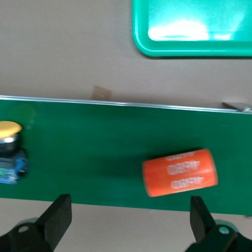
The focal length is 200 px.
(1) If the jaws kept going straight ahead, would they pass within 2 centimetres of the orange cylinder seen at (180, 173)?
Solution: No.
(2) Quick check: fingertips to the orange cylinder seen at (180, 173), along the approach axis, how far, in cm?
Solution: 7.4 centimetres.
